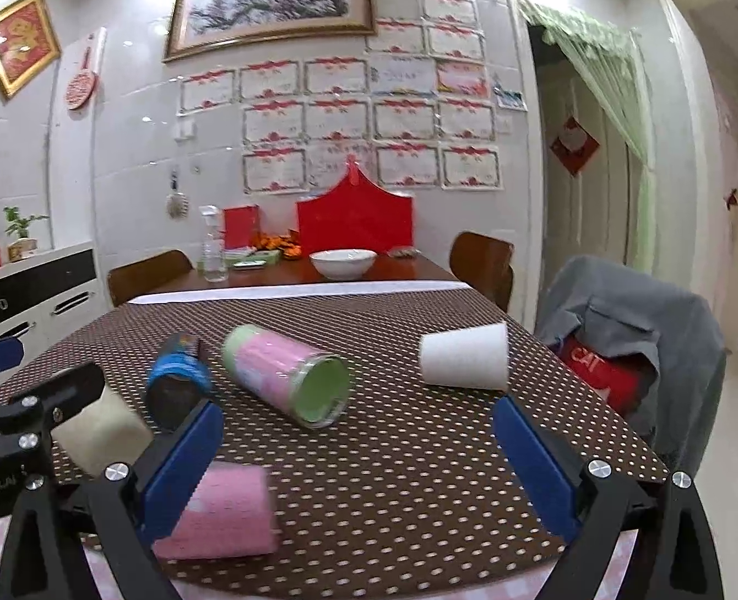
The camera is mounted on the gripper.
Input: Looking at this photo, would you say the table at (412, 515) is nearer to the camera than the spot at (572, 92)?
Options: Yes | No
Output: Yes
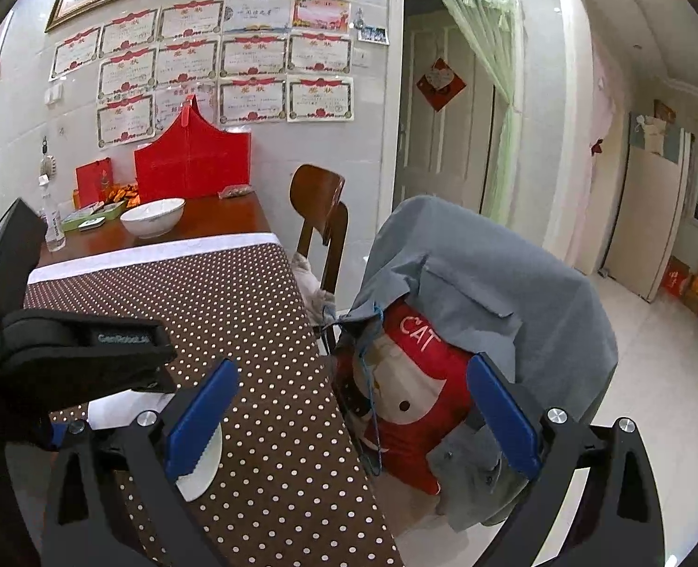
Input: Looking at this photo, would you say the red cat cushion at (411, 385) is nearer to the camera than the spot at (273, 202)?
Options: No | Yes
Output: Yes
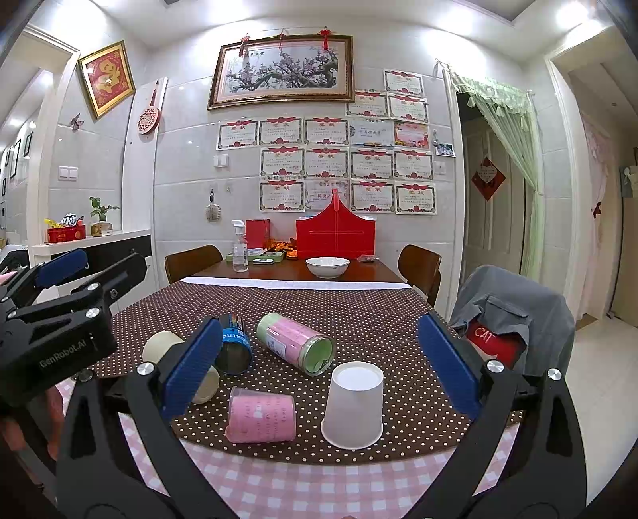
Input: Looking at this photo, would you say the blue-banded can at (233, 345) is nearer to the camera than the white paper cup at (353, 405)?
Options: Yes | No
Output: No
